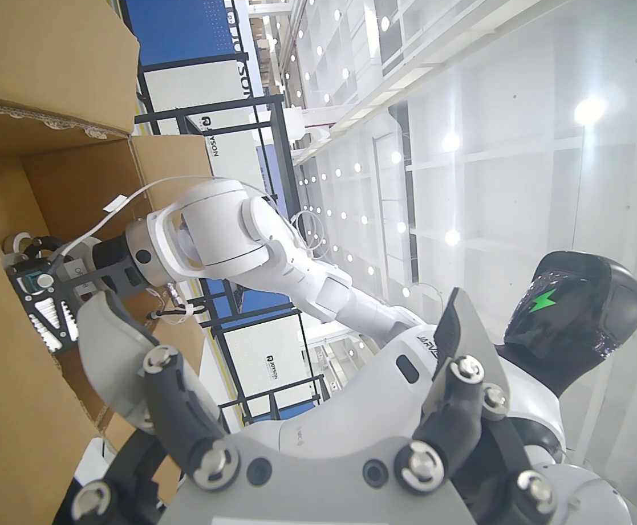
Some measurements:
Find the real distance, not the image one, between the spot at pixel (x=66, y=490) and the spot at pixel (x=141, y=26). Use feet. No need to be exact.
12 feet
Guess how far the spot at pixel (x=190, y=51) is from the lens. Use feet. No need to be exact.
9 feet
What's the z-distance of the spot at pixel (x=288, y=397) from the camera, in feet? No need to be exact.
12 feet
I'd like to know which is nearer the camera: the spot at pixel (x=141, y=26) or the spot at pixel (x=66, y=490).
the spot at pixel (x=66, y=490)
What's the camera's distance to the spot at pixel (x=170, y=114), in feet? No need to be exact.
3 feet
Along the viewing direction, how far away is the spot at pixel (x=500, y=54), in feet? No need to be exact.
10 feet
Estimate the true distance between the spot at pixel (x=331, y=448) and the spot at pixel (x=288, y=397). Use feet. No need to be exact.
12 feet
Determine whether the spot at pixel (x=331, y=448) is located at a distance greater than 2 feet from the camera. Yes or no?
no
